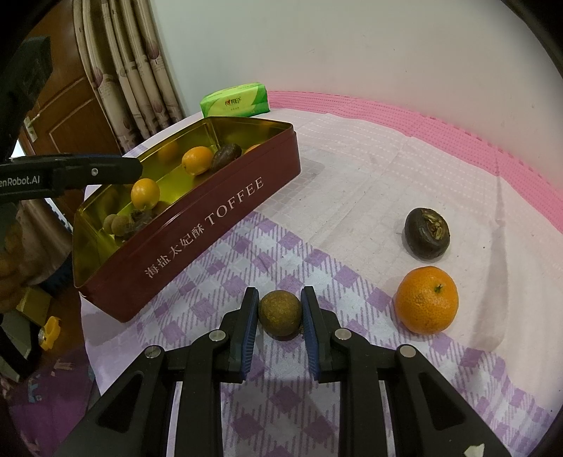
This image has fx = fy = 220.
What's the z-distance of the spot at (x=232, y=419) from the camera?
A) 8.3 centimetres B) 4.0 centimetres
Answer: A
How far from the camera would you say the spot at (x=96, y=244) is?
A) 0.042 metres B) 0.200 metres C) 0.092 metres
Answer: B
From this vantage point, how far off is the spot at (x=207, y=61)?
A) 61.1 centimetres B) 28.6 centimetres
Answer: A
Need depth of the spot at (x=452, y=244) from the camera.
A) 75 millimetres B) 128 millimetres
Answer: B
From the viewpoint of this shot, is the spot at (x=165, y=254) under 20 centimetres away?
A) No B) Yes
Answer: B
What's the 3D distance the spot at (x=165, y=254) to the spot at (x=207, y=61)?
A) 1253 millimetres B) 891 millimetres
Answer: B
